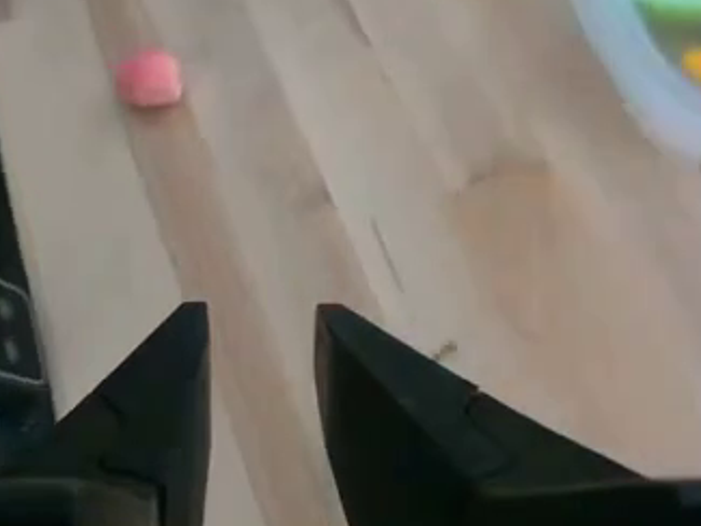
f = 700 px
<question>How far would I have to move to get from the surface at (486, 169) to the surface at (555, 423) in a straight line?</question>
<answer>10.5 centimetres</answer>
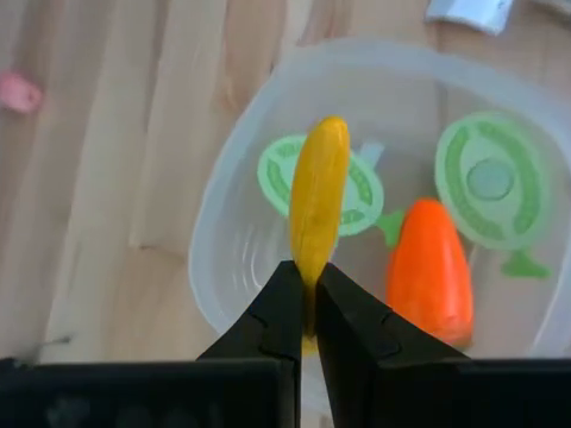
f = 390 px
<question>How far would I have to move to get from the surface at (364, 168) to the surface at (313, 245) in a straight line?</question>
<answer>10.7 centimetres</answer>
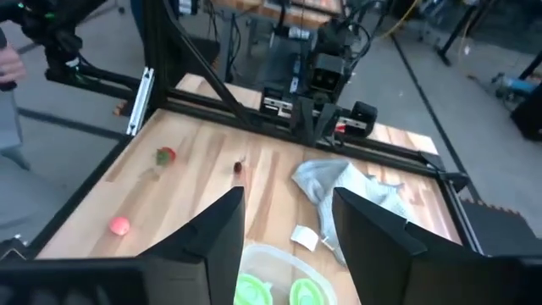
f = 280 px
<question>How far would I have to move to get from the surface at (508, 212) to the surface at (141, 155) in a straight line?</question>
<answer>243.1 centimetres</answer>
